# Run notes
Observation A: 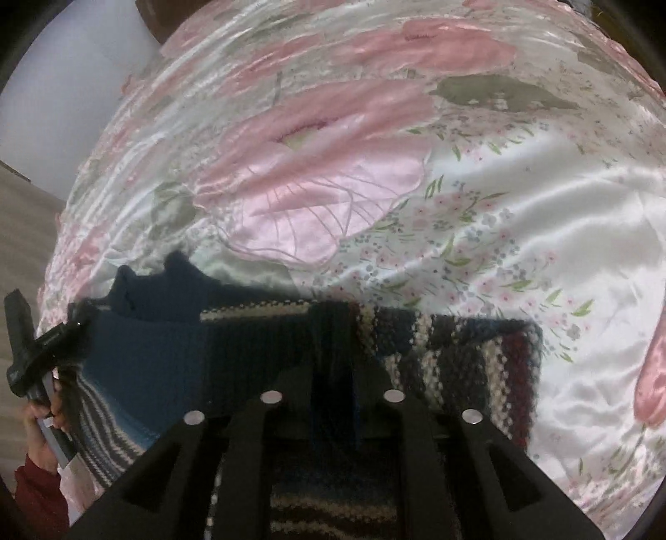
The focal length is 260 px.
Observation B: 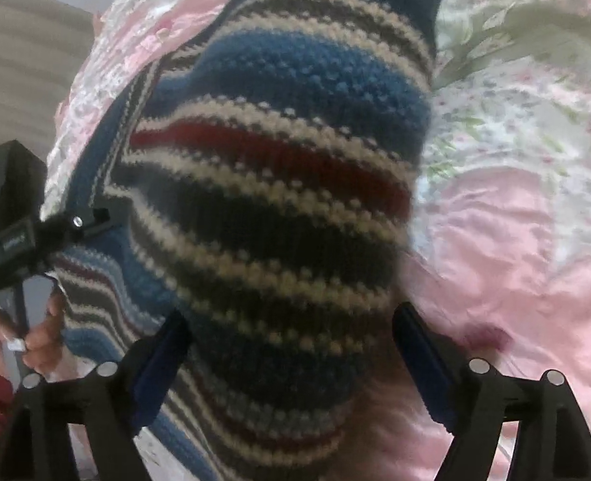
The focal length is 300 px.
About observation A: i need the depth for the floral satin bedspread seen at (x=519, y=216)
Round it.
Around 4 inches
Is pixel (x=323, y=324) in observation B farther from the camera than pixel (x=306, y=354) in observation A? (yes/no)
No
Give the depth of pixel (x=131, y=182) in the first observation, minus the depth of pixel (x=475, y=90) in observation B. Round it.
7 inches
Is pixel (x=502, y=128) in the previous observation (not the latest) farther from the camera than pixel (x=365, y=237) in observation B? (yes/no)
Yes
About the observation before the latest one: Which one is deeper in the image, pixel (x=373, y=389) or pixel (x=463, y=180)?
Pixel (x=463, y=180)
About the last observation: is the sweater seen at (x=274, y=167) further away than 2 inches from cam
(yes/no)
Yes
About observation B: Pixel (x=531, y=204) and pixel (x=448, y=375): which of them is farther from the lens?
Pixel (x=531, y=204)
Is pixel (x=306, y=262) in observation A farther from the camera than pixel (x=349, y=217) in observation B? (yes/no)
Yes
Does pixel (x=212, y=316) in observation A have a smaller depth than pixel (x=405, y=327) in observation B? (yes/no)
No
